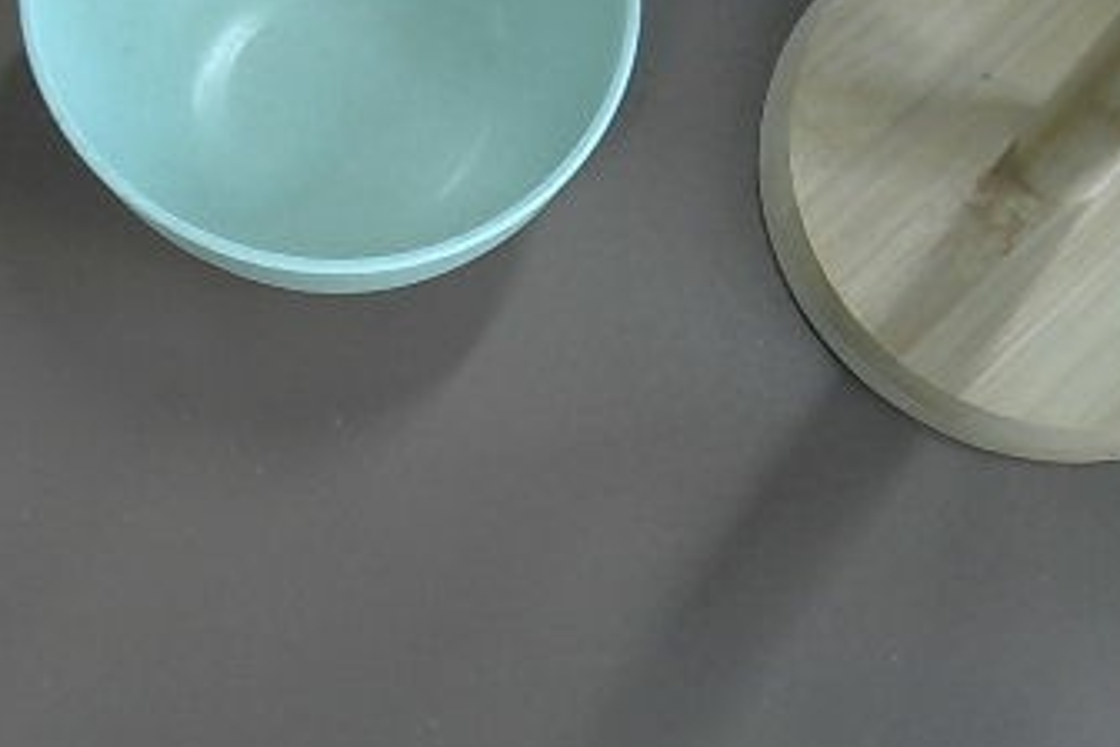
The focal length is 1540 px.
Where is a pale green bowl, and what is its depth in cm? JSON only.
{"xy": [331, 38], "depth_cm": 38.3}
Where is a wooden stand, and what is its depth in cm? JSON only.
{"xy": [1051, 165], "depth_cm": 37.1}
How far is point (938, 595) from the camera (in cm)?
37.5
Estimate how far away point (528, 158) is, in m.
0.352
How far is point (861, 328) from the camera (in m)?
0.376
